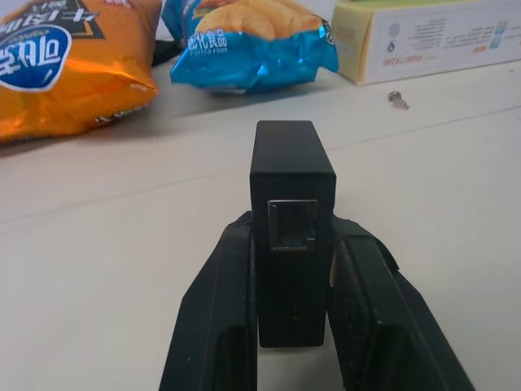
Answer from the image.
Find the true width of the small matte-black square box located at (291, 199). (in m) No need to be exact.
Maybe 0.02 m.
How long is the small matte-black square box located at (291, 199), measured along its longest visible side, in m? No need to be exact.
About 0.07 m.
